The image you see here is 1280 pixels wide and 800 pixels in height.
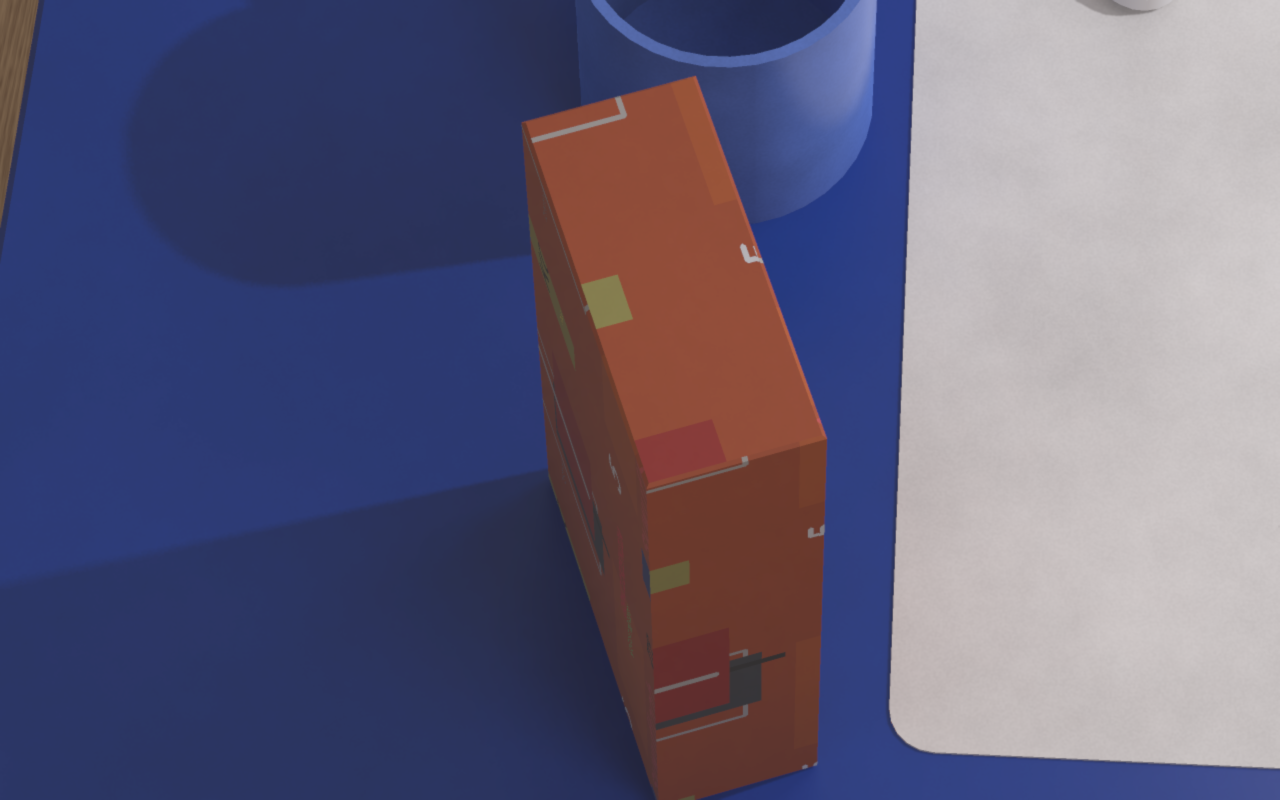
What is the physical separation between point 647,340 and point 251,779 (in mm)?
198

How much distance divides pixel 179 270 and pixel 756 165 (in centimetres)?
14.9

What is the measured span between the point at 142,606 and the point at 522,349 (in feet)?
0.38

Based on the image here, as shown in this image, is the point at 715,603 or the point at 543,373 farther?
the point at 543,373

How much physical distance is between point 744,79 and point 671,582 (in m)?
0.17

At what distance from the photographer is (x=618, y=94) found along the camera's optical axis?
1237 millimetres

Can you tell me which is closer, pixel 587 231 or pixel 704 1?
pixel 587 231

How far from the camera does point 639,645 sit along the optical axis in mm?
1139

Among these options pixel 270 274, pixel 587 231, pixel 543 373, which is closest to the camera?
pixel 587 231

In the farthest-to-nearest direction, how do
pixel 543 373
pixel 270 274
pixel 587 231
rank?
pixel 270 274
pixel 543 373
pixel 587 231

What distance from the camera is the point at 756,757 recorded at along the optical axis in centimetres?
118.5

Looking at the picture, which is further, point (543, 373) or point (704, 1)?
point (704, 1)

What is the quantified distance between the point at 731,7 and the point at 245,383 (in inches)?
6.40

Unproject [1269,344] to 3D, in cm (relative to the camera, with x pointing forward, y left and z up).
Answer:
(125.1, -15.7, 1.4)

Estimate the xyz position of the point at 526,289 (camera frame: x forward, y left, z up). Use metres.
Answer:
(1.263, 0.029, 0.028)

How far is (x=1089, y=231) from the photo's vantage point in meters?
1.27

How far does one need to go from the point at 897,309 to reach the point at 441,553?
0.433ft

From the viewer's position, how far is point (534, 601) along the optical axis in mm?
1222

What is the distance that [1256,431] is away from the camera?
1.24m

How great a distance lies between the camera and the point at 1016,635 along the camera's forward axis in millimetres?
1215

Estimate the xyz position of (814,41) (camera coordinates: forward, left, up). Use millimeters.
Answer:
(1207, -42, 86)

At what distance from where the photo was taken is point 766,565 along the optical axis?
3.593 feet

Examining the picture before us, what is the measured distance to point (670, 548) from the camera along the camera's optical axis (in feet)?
3.52
